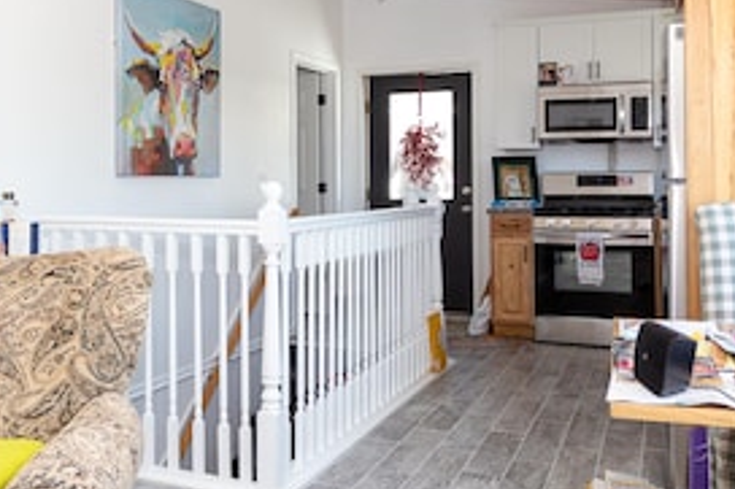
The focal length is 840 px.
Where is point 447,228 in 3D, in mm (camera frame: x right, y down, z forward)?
(613, -138, 6895)

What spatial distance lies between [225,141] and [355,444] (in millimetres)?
2121

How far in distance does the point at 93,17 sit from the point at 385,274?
185cm

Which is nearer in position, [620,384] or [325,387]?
[620,384]

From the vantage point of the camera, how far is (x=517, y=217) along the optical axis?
619 cm

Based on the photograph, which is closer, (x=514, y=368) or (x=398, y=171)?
(x=514, y=368)

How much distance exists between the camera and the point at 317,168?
6.71 meters

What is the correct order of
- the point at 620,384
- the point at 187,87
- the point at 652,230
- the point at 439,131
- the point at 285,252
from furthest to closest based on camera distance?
the point at 439,131
the point at 652,230
the point at 187,87
the point at 285,252
the point at 620,384

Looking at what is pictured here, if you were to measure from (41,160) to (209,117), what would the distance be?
56.0 inches

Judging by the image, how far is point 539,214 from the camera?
19.9 ft

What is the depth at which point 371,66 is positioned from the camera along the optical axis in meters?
6.94

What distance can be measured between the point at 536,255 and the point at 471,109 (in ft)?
4.68

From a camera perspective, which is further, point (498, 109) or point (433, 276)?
point (498, 109)

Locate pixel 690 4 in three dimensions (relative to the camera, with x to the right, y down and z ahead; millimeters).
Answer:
(1202, -914, 3318)

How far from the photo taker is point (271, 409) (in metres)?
2.96

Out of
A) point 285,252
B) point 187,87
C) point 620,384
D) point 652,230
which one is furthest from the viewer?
point 652,230

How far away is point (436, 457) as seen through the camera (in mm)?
3503

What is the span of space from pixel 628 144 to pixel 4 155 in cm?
465

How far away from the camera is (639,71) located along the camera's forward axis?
20.1 feet

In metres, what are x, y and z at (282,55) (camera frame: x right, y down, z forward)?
(-0.60, -1.30, 5.70)

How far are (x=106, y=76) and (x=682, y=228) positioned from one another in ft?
8.38

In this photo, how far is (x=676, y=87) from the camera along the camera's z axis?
3.29m

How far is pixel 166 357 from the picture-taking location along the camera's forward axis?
406 centimetres
